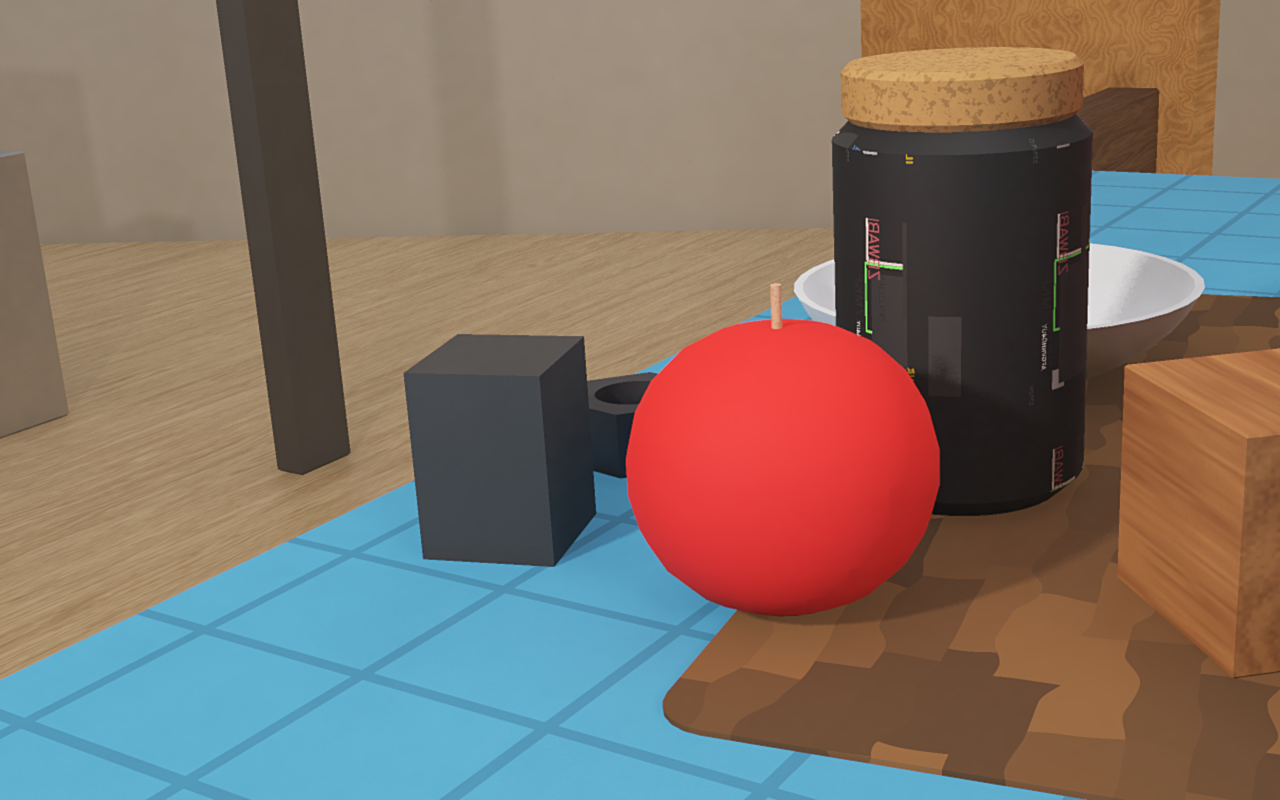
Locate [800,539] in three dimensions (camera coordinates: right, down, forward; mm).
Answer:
(35, 30, 350)

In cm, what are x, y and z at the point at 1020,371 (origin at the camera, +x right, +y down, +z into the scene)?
(9.9, -0.7, 42.0)

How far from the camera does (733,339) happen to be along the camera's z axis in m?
0.37

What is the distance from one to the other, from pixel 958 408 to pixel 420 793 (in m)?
0.18

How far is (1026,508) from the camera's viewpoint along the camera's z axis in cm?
44.0

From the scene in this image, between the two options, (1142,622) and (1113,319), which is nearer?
(1142,622)

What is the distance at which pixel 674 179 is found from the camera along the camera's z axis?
4.01 m

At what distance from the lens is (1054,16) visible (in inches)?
93.05

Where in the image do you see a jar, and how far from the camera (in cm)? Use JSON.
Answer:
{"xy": [973, 256], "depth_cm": 40.9}

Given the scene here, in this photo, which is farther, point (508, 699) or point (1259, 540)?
point (508, 699)

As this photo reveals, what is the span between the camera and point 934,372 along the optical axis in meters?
0.42

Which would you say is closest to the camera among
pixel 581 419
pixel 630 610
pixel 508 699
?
pixel 508 699

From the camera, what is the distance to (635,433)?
37.4cm

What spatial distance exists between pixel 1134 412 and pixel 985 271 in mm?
58

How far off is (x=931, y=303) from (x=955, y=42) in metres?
2.15

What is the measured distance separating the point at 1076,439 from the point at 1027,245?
0.06 meters

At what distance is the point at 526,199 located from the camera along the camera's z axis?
161.31 inches

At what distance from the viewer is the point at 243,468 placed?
2491 millimetres
